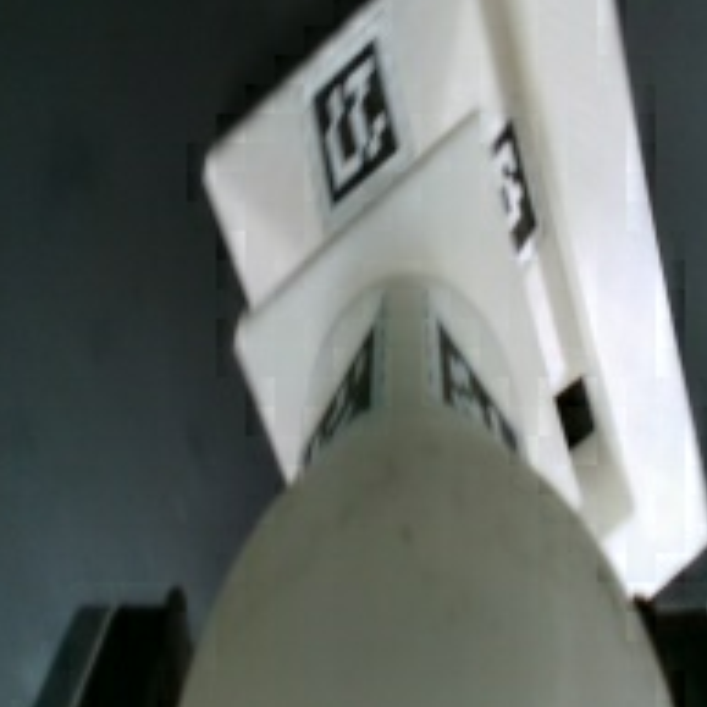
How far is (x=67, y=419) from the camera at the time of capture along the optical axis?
198 mm

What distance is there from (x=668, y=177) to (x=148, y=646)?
0.170 metres

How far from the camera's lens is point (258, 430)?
0.200m

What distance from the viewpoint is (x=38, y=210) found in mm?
182

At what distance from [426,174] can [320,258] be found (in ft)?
0.079

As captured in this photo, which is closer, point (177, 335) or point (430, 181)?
point (430, 181)

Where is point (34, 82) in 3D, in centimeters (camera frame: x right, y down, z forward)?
(-9.4, -4.5, 17.3)

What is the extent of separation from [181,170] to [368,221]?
0.084m

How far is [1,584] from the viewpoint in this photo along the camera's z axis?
21.2 cm

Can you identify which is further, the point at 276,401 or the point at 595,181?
the point at 595,181

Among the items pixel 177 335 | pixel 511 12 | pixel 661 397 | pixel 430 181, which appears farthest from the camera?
pixel 177 335

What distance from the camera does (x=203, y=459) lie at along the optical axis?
202 millimetres

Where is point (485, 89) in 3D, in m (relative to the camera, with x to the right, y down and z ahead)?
(0.037, -0.041, 0.160)

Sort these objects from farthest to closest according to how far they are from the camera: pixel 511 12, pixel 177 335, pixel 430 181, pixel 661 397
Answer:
pixel 177 335
pixel 661 397
pixel 511 12
pixel 430 181

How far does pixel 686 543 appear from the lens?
178 millimetres

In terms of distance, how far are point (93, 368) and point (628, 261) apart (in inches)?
6.54

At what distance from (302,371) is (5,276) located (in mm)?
117

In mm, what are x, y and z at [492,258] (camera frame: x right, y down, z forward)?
(29, -11, 121)

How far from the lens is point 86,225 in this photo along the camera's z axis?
183 millimetres

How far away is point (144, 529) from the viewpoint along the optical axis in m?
0.208

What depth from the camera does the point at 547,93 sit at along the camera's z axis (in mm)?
146

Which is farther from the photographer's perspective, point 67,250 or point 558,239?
point 67,250

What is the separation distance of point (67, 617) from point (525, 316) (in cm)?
17.8
